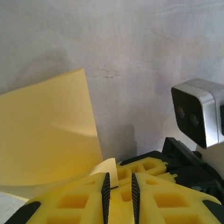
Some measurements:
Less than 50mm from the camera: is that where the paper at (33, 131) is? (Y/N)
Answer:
N
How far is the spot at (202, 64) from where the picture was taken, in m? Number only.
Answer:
0.284
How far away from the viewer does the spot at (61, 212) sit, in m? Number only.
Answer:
0.058
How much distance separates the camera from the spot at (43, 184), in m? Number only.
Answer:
0.107
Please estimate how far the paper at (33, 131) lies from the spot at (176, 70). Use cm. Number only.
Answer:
17.7
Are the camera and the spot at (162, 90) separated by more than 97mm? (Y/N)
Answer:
Y
